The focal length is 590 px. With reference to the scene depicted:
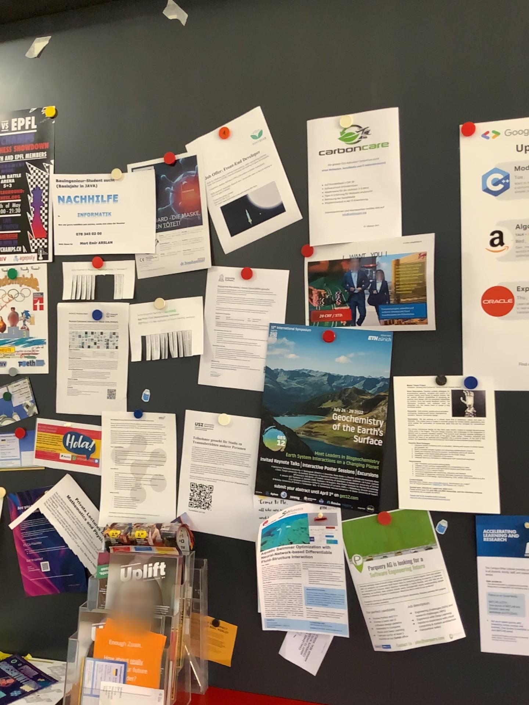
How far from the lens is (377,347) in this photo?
1.33 metres

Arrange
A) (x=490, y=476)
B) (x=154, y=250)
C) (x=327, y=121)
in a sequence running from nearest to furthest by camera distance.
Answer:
1. (x=490, y=476)
2. (x=327, y=121)
3. (x=154, y=250)

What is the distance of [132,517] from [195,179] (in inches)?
34.6

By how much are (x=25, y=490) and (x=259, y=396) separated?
73cm

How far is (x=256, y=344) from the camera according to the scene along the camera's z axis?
1.42 m

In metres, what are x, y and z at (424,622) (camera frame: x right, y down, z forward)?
(0.35, 0.61, 1.29)

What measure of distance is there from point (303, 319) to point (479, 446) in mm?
482

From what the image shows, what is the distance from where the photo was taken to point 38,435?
160 centimetres

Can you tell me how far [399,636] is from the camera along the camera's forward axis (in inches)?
51.1

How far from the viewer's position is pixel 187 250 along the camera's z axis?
4.83 feet

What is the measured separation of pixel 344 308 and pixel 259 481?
46cm

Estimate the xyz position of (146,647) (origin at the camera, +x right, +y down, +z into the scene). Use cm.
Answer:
(-26, 67, 129)

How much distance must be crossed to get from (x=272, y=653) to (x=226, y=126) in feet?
4.20

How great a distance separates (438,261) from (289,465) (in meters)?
0.58

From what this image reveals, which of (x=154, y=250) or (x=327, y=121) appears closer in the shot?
(x=327, y=121)

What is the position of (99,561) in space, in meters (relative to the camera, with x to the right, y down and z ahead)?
(-0.42, 0.56, 1.50)

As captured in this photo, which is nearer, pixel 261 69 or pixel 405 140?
pixel 405 140

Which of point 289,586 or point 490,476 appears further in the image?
point 289,586

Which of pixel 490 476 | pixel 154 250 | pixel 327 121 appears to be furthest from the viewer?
pixel 154 250

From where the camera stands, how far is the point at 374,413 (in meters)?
1.35

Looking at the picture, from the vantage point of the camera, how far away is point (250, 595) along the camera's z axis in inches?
56.0

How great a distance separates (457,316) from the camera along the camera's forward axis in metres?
1.29

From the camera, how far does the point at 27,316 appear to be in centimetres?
162
